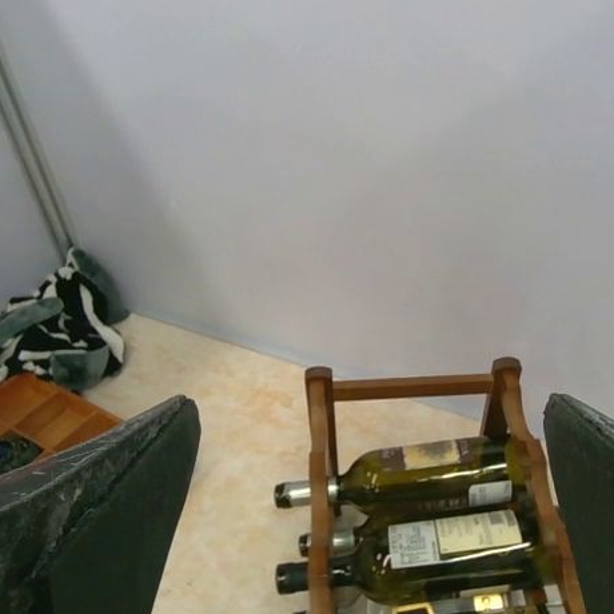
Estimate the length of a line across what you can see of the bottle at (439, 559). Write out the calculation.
Actual span ≈ 7.0 cm
Edges: (434, 519), (444, 597)
Apparent span = √((444 - 434)² + (597 - 519)²) = 79 px
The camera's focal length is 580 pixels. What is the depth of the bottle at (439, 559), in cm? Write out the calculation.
Distance from the camera = focal length × actual span / apparent span = 580 × 7.0 / 79 = 51.4 cm
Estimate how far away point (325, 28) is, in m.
0.657
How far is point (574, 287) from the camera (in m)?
0.739
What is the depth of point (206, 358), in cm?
101.1
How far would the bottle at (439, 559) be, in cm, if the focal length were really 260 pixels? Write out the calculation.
Distance from the camera = focal length × actual span / apparent span = 260 × 7.0 / 79 = 23.0 cm
